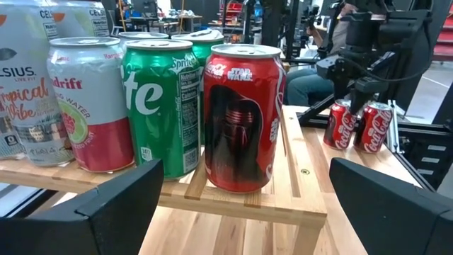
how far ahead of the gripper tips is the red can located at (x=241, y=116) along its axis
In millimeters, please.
60 millimeters
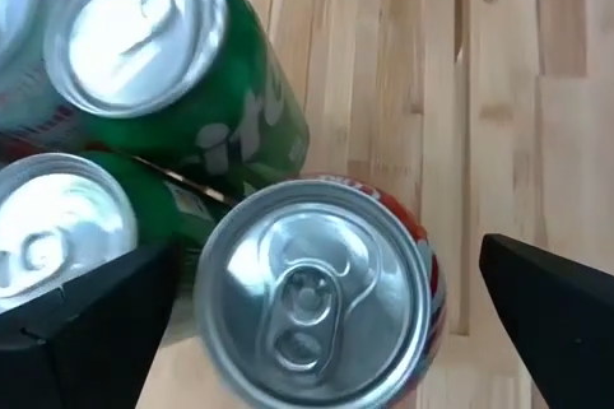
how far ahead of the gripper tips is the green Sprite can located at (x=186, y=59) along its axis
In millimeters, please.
17 millimeters
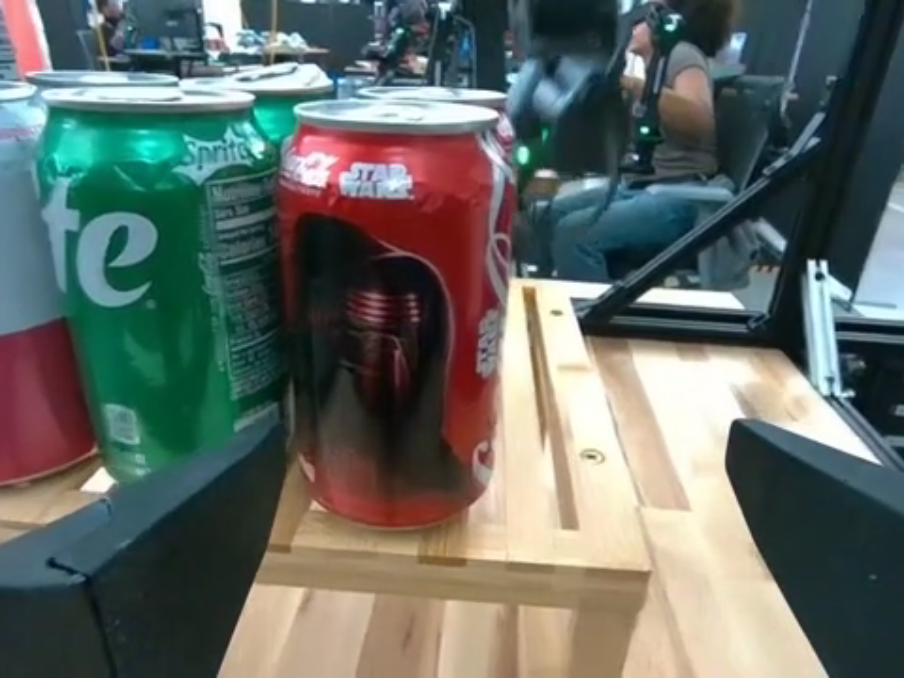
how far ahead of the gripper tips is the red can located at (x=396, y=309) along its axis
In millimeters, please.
47 millimeters
